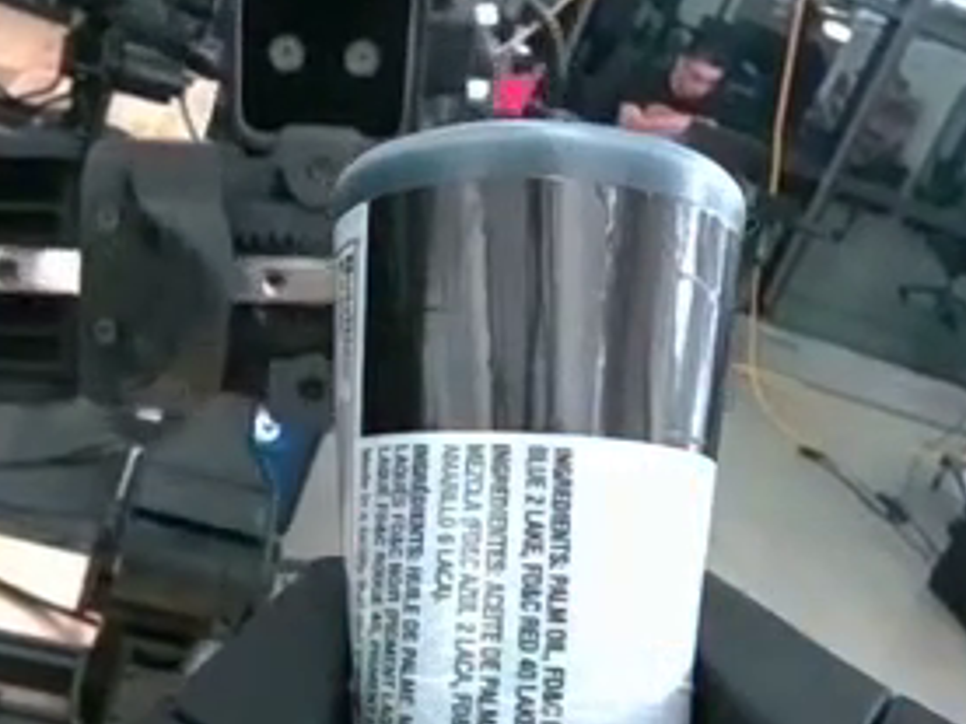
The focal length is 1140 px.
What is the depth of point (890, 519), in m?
4.073
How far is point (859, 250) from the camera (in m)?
5.107
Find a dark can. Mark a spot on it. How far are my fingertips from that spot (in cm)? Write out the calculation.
Where the fingertips would meet: pixel (515, 615), depth ~ 10.9 cm
Dark can: pixel (512, 557), depth ~ 7.8 cm
Ahead = object depth - fingertip depth = 7.8 - 10.9 = -3.1 cm
Right of the fingertips ~ -0.3 cm
Down from the fingertips ~ -0.9 cm
Distance = sqrt(ahead**2 + right**2 + down**2) = sqrt((-3.1)**2 + (-0.3)**2 + (-0.9)**2) = 3.2 cm
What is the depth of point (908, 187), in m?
5.016
